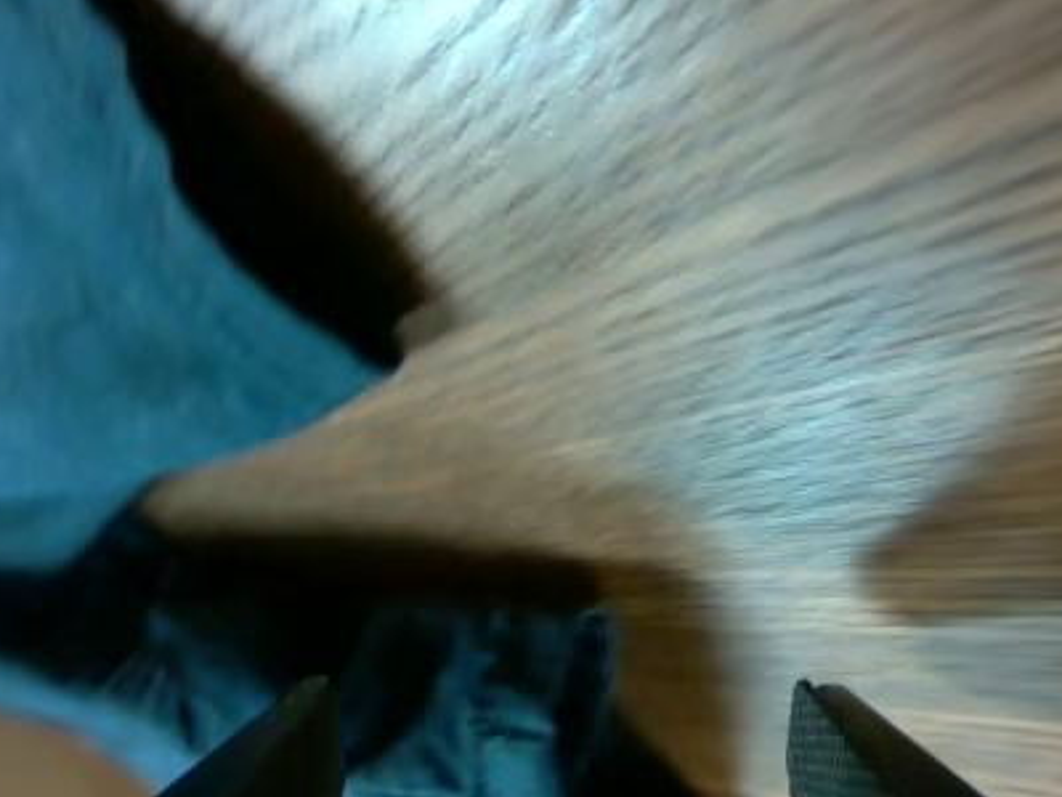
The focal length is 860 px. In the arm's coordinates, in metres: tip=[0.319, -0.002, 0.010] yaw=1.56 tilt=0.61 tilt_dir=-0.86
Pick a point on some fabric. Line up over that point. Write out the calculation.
Fabric: pixel (19, 349)
Going straight down, the gripper lands at: (673, 560)
Offset right in the picture ~ -0.110 m
Offset up in the picture ~ -0.002 m
Picture right, in the arm's axes = (cos(yaw), sin(yaw)) = (cos(1.56), sin(1.56)) = (0.011, 1.000)
Picture up, in the arm's axes = (-sin(yaw), cos(yaw)) = (-1.000, 0.011)
Move = offset right * picture right + offset up * picture up = -0.110 * (0.011, 1.000) + (-0.002) * (-1.000, 0.011) = (0.001, -0.110) m
Goal = tip + move = (0.319, -0.002) + (0.001, -0.110) = (0.320, -0.112) m
Length of the move = sqrt(0.001**2 + (-0.110)**2) = 0.110 m
Already lined up (within 0.02 m)? 0.110 >= 0.02, so no
